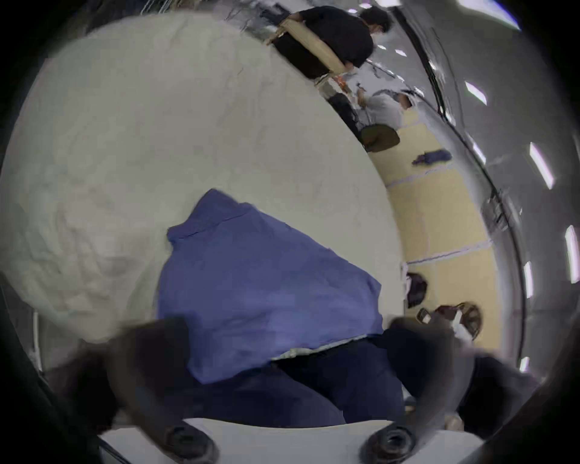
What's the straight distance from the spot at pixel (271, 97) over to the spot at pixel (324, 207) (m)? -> Around 0.300 m, point to point.
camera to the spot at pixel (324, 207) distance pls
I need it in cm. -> I'd say 37.3 cm.
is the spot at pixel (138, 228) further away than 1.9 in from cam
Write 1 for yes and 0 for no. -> 1
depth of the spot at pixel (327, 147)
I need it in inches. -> About 19.5 in from the camera.
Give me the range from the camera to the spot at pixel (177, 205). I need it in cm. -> About 14.9 cm.
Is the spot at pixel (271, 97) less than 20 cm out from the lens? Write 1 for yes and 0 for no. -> 0
